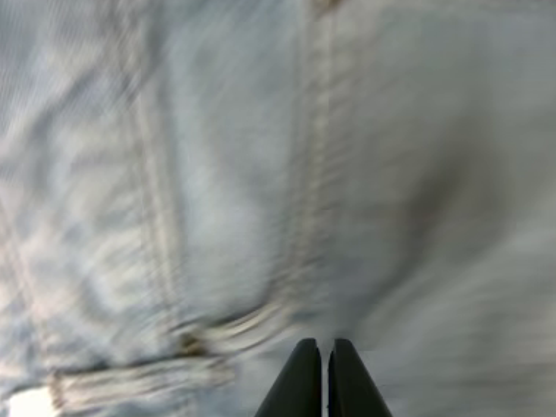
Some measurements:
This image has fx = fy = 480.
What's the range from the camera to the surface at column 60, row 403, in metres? 0.160m
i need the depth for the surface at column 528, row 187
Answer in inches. 6.3in
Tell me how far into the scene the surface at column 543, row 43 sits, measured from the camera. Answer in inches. 5.6in
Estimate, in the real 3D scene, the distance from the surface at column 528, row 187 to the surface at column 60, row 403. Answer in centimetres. 17.2cm
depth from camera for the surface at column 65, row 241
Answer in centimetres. 14.2cm
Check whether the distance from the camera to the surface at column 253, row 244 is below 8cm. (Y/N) N
